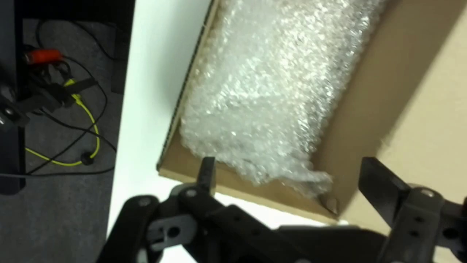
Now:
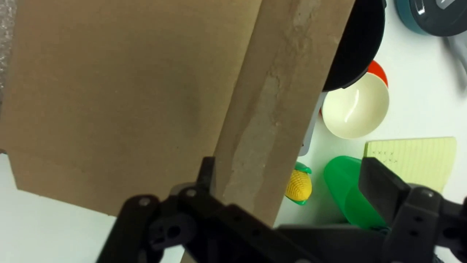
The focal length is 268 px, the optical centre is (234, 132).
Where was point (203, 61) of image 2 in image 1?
out of view
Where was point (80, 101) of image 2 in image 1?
hidden
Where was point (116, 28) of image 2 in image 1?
out of view
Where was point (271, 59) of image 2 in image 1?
out of view
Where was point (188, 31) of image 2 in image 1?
out of view
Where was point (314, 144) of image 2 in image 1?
out of view
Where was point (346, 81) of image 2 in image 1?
out of view
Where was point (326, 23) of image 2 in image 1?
out of view
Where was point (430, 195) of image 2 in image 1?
on the gripper
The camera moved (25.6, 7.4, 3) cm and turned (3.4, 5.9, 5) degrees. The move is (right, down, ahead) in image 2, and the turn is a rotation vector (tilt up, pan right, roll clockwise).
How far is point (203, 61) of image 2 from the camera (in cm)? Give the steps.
Match in image 1: out of view, so can't triangulate
Depth by eye ≈ 18.9 cm
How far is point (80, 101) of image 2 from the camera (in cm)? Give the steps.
Match in image 1: hidden, so can't triangulate
Depth by eye ≈ 19.5 cm
